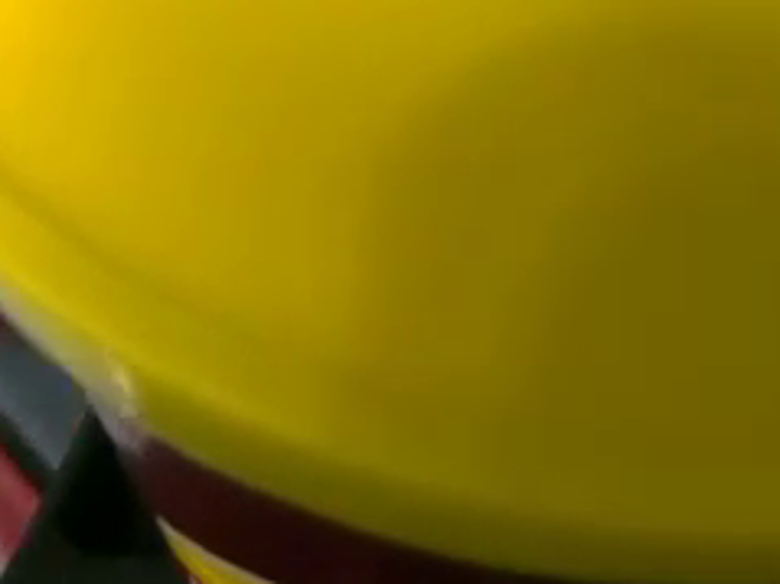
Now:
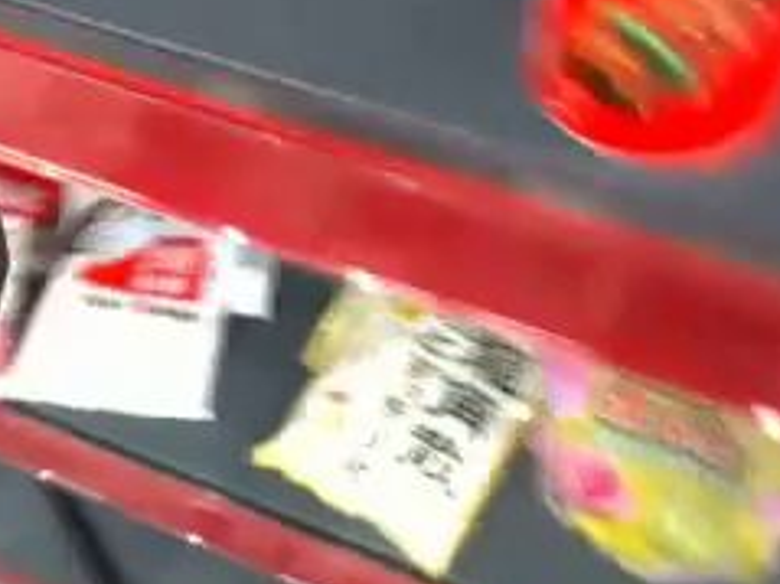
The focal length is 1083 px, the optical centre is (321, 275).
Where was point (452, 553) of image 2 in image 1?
out of view
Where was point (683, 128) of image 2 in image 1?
out of view
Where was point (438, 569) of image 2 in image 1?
out of view
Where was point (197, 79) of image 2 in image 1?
out of view
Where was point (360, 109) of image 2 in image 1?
out of view
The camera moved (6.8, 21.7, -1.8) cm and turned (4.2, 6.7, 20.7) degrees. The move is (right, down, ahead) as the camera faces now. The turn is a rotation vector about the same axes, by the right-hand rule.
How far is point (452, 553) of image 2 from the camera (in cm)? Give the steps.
In image 1: out of view, so can't triangulate
Estimated depth ≈ 63.2 cm
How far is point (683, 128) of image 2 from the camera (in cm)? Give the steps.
In image 1: out of view, so can't triangulate
Estimated depth ≈ 23.8 cm
